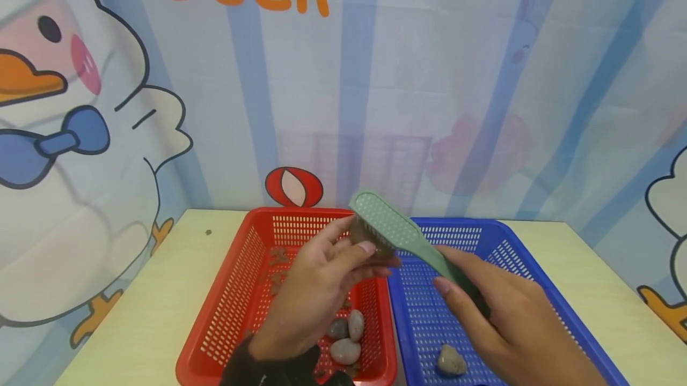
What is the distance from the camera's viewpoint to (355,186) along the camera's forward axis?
0.660 metres

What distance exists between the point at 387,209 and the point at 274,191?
1.487ft

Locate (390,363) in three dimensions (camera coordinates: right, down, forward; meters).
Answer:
(0.058, 0.234, 0.346)

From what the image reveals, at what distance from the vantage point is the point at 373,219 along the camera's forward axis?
10.79 inches

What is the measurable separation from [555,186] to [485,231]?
0.252m

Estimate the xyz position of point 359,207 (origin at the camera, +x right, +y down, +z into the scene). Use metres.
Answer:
(0.015, 0.015, 0.280)

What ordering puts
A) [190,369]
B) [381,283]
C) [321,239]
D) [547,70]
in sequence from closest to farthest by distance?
[321,239], [190,369], [381,283], [547,70]

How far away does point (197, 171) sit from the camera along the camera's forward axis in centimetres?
64.6

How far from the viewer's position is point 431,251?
0.258 metres

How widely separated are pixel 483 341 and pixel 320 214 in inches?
16.91

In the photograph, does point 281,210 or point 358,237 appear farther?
point 281,210

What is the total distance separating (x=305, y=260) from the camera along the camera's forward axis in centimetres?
25.4

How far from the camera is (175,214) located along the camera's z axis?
65.5cm

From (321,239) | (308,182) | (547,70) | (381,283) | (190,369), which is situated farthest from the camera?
(308,182)

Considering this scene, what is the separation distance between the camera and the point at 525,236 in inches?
41.34

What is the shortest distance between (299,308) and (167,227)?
545 mm

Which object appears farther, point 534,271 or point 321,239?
point 534,271

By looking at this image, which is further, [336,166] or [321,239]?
[336,166]

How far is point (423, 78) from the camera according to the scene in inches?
19.85

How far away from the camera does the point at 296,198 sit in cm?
68.6

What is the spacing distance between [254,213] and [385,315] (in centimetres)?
31.7

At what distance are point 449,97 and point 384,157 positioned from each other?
181 mm

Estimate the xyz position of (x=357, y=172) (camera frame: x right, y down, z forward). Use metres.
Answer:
(0.030, -0.052, 0.636)
